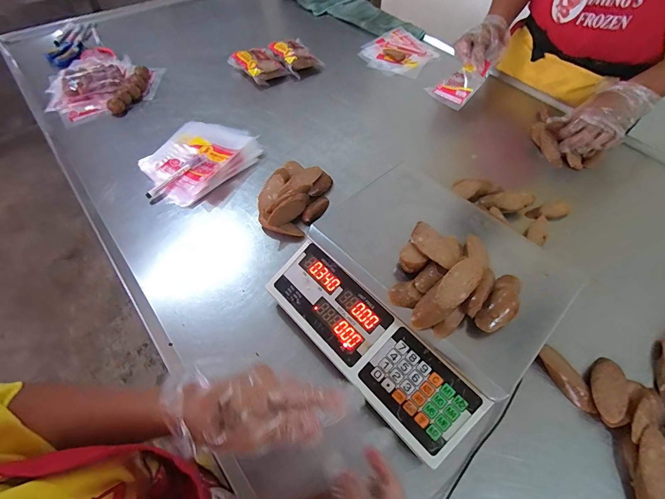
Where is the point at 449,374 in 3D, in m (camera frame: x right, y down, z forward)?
(0.142, 0.151, 0.394)

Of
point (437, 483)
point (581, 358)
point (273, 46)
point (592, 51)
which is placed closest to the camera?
point (437, 483)

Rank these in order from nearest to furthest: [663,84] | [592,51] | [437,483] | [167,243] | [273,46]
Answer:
[437,483] < [167,243] < [663,84] < [592,51] < [273,46]

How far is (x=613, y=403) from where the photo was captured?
43.7 cm

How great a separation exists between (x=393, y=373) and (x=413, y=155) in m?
0.629

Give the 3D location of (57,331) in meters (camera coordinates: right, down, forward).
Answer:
(-1.210, 0.359, 1.433)

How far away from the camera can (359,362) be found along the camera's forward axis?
0.427 metres

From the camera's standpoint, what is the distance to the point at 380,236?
0.496 m

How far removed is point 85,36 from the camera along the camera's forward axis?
39.33 inches

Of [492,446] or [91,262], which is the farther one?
[91,262]

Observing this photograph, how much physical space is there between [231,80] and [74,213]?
137.2 centimetres

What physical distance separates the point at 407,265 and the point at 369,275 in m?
0.059

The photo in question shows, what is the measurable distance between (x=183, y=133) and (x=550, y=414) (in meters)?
0.848

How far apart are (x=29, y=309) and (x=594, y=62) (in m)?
2.227

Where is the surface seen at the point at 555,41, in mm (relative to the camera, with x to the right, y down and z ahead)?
(548, -511, 800)

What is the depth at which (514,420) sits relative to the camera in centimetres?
43.7

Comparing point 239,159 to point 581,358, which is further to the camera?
point 239,159

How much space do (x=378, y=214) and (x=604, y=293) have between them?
0.414m

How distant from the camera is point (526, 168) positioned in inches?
31.13

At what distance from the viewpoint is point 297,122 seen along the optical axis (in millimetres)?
826

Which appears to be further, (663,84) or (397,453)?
(663,84)

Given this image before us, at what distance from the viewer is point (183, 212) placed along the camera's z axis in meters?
0.628

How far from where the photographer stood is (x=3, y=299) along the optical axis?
1.450m
